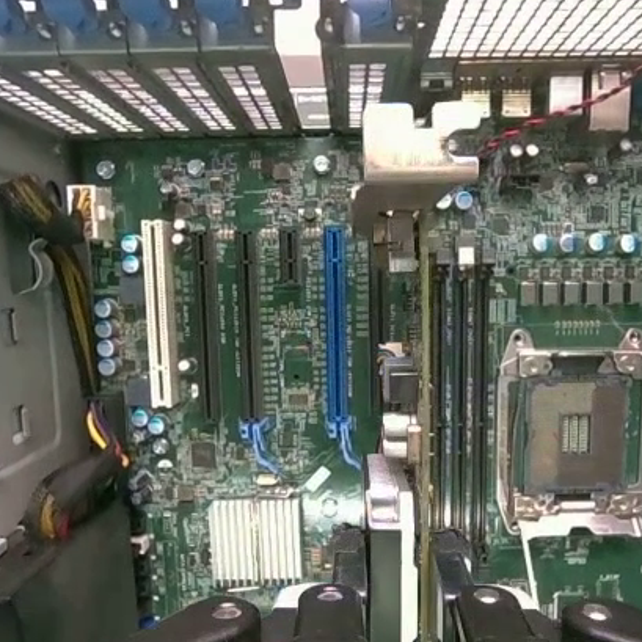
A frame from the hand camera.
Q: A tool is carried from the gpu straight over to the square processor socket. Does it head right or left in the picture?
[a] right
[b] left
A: a
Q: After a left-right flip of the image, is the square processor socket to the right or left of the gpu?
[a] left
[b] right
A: a
